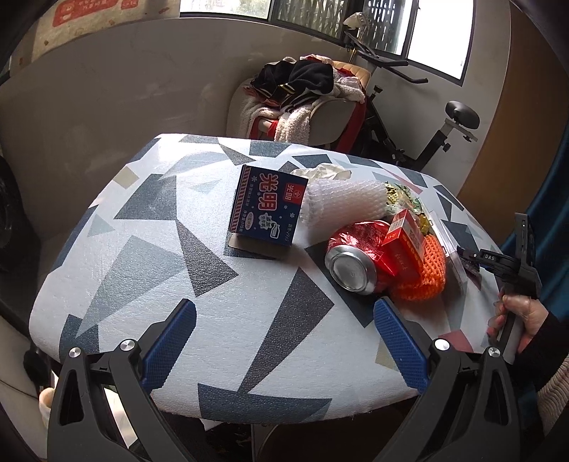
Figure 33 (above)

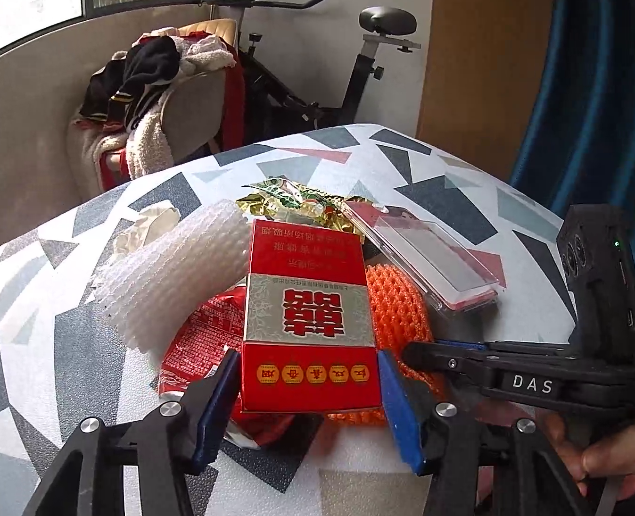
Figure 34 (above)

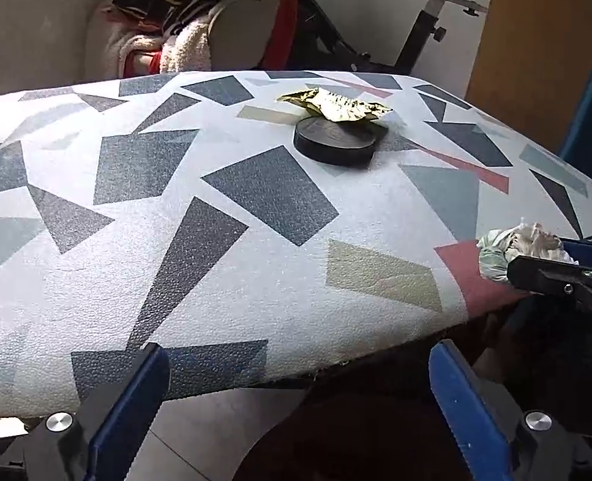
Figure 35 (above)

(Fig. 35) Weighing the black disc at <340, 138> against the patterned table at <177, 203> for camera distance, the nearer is the patterned table.
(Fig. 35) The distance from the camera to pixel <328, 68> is 1.288 m.
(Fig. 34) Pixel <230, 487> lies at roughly 0.132 m from the camera.
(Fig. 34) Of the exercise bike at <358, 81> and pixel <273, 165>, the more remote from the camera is the exercise bike at <358, 81>.
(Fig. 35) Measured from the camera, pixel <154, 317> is 0.219 m away.
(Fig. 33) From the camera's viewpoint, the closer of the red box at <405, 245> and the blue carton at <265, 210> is the red box.
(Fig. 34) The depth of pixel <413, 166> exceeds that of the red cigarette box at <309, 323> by 0.337 m.
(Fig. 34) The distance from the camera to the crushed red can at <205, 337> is 0.179 m.
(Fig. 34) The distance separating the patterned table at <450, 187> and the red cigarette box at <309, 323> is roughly 0.386 m.
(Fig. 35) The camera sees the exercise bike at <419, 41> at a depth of 1.087 m.
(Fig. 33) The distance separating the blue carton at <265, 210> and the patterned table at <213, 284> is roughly 0.103 m.
